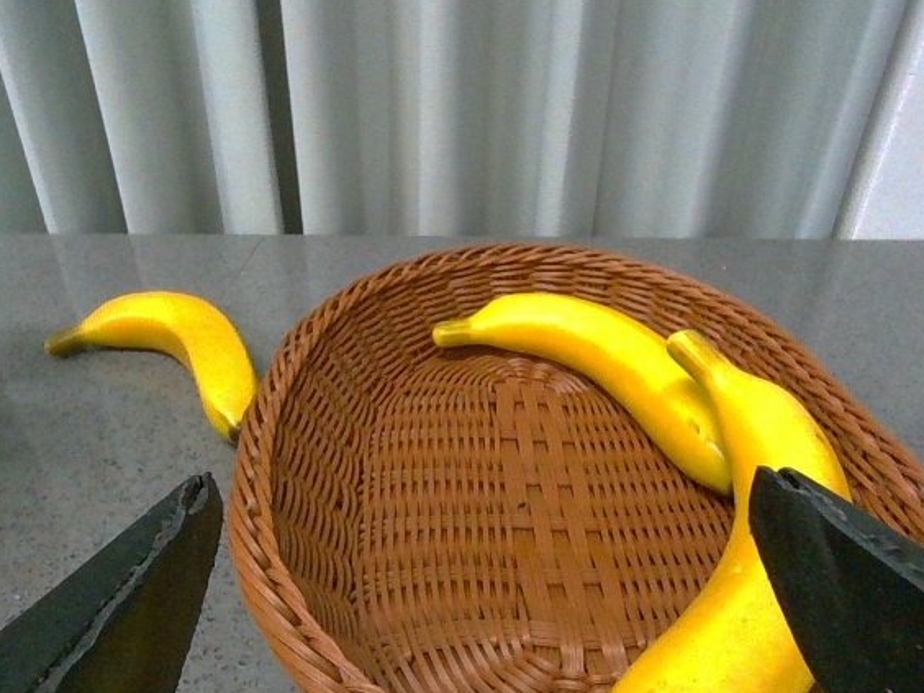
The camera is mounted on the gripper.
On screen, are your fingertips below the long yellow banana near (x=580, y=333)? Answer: yes
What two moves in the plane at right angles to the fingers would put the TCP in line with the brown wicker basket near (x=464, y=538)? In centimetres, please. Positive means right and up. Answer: +1.4, -14.4
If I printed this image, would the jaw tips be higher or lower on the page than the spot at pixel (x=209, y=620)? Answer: higher
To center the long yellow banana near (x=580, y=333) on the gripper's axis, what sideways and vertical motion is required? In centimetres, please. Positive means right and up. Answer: +8.6, -11.1
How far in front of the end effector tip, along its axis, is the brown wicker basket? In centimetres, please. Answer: 12.5
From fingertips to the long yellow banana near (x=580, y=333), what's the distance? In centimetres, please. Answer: 28.3
